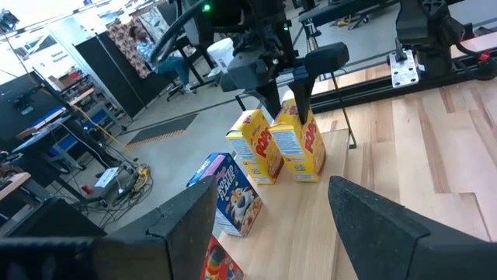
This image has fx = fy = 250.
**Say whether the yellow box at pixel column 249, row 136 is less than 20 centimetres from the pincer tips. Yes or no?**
No

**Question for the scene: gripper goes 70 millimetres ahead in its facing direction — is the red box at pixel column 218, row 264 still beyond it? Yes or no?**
Yes

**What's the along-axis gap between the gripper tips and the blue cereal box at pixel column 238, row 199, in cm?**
About 24.1 centimetres

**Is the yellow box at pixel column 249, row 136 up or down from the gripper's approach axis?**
Down

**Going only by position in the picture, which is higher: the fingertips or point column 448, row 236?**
The fingertips

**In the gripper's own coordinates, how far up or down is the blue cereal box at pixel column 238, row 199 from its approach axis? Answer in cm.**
16.1 centimetres down

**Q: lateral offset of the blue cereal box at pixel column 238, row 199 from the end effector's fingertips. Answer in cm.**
3.0 centimetres to the left

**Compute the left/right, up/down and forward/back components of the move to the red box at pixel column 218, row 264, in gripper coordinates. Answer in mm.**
50 millimetres to the left, 189 millimetres down, 141 millimetres forward

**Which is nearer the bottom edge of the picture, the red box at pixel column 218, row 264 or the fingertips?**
The red box at pixel column 218, row 264

